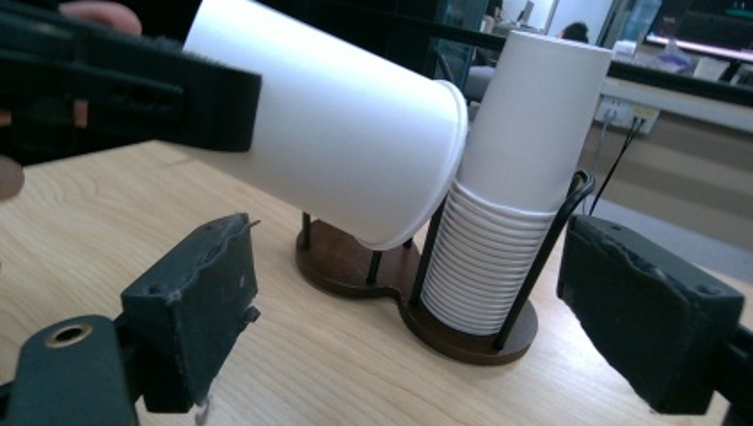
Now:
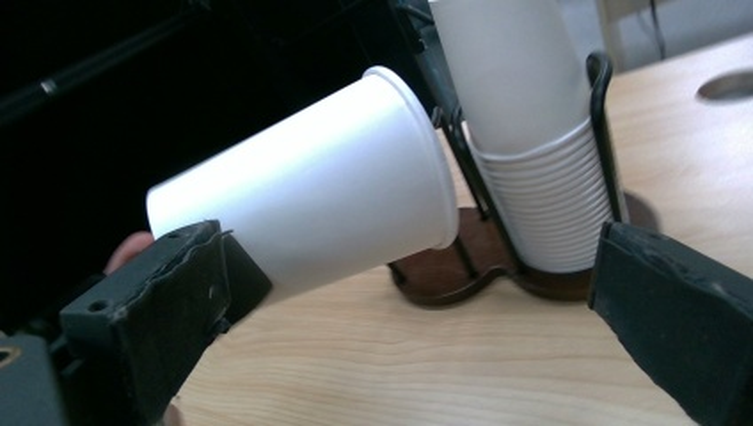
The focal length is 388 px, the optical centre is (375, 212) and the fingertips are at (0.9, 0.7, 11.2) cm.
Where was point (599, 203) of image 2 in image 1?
[514, 284]
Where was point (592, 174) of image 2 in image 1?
[526, 258]
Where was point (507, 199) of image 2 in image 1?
[446, 232]
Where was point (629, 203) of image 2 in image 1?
[527, 309]
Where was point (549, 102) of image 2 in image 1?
[537, 177]
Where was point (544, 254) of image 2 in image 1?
[441, 298]
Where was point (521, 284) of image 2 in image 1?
[404, 313]
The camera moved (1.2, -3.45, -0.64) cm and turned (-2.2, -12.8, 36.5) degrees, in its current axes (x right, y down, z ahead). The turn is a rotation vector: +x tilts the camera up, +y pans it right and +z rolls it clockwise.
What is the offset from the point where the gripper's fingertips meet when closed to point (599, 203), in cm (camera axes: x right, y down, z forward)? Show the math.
Match in image 1: (514, 284)
Lens distortion: small
With the camera's turn undone = (514, 284) rotated by (2.2, 12.8, -36.5) degrees = (630, 140)
Parallax in y = 140 - 203 = -63 px
Pixels from centre = 140 - 212 = -72 px
Depth = (focal length · move down - pixels from centre · move ahead) / parallax = (388 · (-3.45) - (-72) · (-0.64)) / (-63) = (-1338.6 - 46.08) / (-63) = -1384.68 / (-63) = 22.0 cm
Right of the camera = (x - centre x) · depth / focal length = (599 - 375) · 22.0 / 388 = 12.7 cm
Down from the camera = (y - centre y) · depth / focal length = (203 - 212) · 22.0 / 388 = -0.5 cm
From the fingertips = (right, down, depth) - fingertips = (12.7, -0.5, 22.0) - (0.9, 0.7, 11.2) = (11.8, -1.2, 10.8) cm
Between the fingers? no
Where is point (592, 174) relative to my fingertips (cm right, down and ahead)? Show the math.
Match in image 1: (526, 258)
Lens distortion: small
With the camera's turn undone = (526, 258) rotated by (2.2, 12.8, -36.5) degrees = (624, 108)
Parallax in y = 108 - 174 = -66 px
Pixels from centre = 108 - 212 = -104 px
Depth = (focal length · move down - pixels from centre · move ahead) / parallax = (388 · (-3.45) - (-104) · (-0.64)) / (-66) = (-1338.6 - 66.56) / (-66) = -1405.16 / (-66) = 21.3 cm
Right of the camera = (x - centre x) · depth / focal length = (592 - 375) · 21.3 / 388 = 11.9 cm
Down from the camera = (y - centre y) · depth / focal length = (174 - 212) · 21.3 / 388 = -2.1 cm
From the fingertips = (right, down, depth) - fingertips = (11.9, -2.1, 21.3) - (0.9, 0.7, 11.2) = (11.0, -2.8, 10.1) cm
Between the fingers? no
